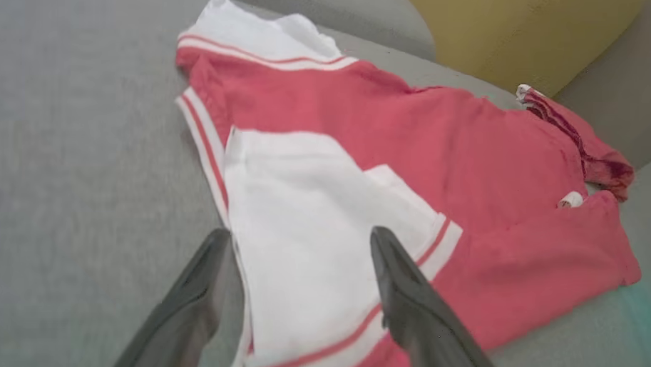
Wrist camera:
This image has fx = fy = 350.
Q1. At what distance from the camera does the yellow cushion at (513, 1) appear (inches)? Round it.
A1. 28 inches.

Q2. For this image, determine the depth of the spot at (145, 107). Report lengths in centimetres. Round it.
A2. 18 centimetres.

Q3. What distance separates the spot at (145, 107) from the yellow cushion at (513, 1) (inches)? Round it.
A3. 30 inches.

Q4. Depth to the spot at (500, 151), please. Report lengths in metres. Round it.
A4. 0.35 metres.

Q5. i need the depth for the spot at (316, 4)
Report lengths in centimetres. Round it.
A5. 58 centimetres.

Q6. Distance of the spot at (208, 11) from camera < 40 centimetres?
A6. Yes.

